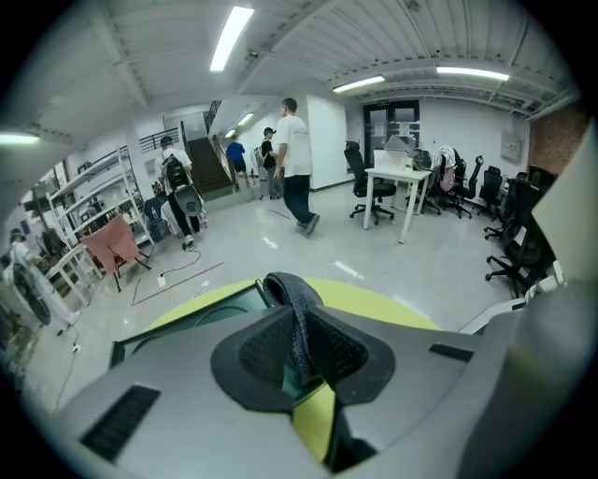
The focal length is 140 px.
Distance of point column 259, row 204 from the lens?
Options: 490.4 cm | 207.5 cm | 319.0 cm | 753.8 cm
319.0 cm

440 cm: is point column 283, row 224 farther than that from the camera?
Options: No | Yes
No

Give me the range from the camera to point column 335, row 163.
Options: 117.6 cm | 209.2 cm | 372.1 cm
372.1 cm

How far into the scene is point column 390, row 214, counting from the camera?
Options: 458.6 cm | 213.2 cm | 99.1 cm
213.2 cm

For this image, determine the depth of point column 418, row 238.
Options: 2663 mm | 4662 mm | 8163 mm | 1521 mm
1521 mm

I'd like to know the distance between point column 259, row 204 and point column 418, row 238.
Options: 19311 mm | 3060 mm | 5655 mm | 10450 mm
3060 mm

